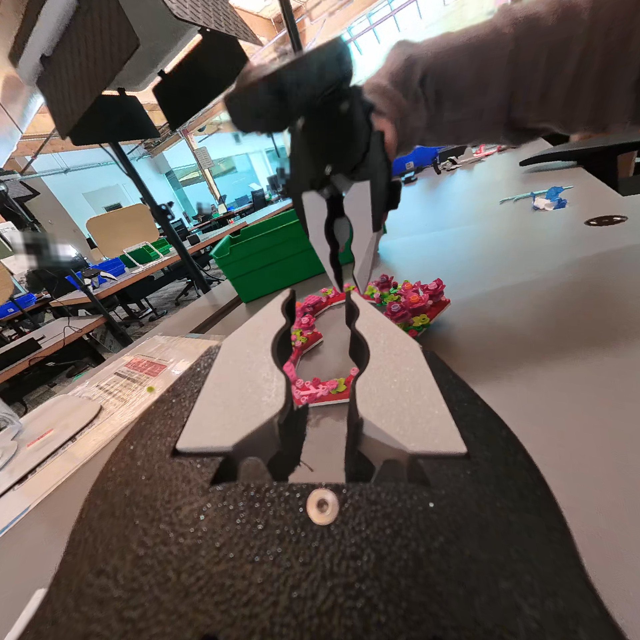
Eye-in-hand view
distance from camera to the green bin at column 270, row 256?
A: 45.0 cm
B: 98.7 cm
A: 45.0 cm
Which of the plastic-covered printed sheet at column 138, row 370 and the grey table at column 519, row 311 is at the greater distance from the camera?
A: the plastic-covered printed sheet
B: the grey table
A: the plastic-covered printed sheet
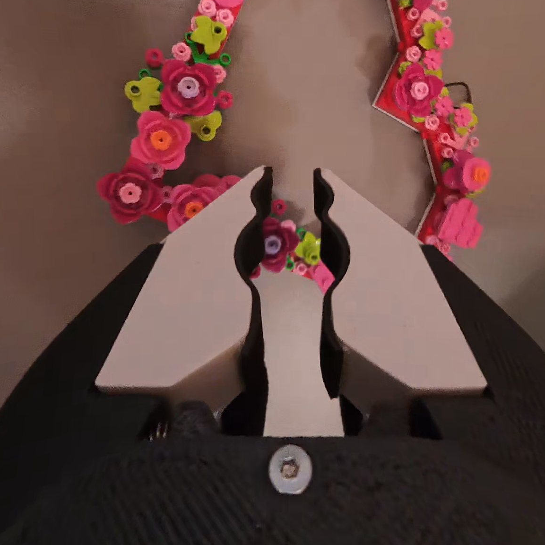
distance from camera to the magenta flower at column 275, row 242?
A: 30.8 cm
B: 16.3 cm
B: 16.3 cm
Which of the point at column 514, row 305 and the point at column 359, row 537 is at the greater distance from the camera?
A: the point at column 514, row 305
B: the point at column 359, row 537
A: the point at column 514, row 305
